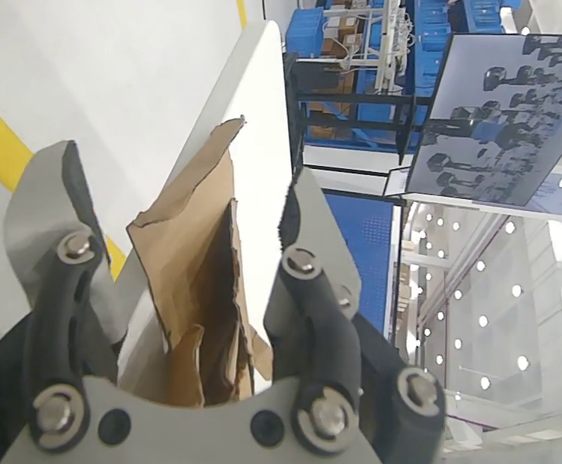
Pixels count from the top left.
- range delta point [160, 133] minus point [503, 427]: -4.6 metres
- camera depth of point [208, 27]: 1.4 metres
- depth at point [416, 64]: 2.9 metres
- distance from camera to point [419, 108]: 2.6 metres
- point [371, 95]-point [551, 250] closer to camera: point [371, 95]
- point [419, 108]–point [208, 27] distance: 1.8 metres
